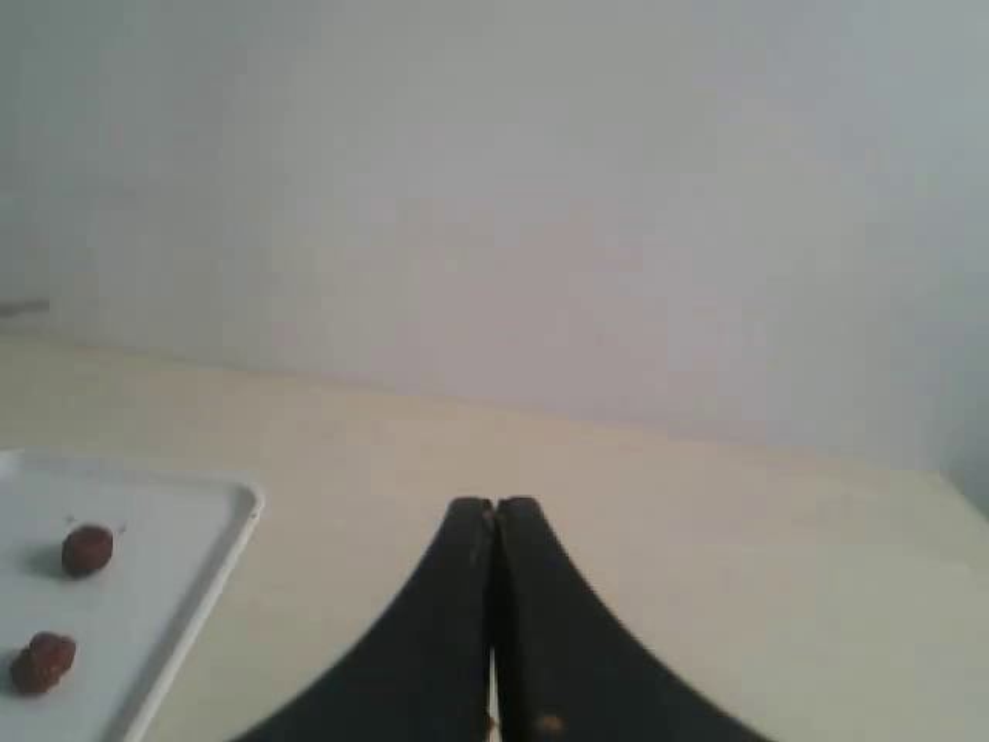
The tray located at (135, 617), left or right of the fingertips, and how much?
left: 7.1 in
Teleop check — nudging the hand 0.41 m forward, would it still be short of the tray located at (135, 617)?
nope
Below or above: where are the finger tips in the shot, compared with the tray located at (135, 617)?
above
